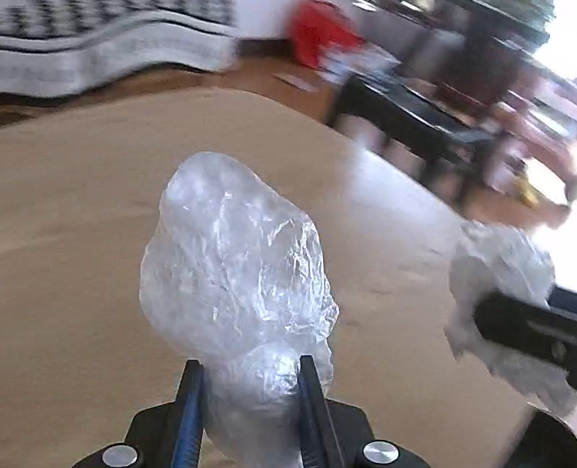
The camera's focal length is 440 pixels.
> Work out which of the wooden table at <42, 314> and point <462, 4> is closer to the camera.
the wooden table at <42, 314>
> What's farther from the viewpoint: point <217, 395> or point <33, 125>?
point <33, 125>
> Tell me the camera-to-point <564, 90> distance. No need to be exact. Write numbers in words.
one thousand five hundred six millimetres
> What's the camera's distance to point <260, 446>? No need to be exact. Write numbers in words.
one hundred four millimetres
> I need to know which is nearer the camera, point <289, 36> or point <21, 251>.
point <21, 251>
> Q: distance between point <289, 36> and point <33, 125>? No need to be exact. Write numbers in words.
two thousand forty-four millimetres
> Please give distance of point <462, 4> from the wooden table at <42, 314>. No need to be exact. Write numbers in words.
one thousand five hundred seventy-five millimetres
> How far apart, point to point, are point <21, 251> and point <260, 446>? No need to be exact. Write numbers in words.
two hundred sixty-three millimetres
